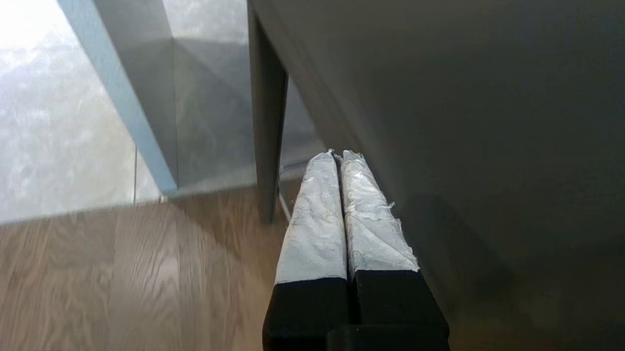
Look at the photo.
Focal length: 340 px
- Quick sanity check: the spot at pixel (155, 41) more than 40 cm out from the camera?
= yes
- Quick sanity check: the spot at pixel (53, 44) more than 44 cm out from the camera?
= yes
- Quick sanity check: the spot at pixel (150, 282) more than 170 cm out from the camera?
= no
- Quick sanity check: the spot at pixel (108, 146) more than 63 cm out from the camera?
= yes
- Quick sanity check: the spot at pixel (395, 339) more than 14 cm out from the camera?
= no
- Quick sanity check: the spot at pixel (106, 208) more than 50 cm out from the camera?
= yes
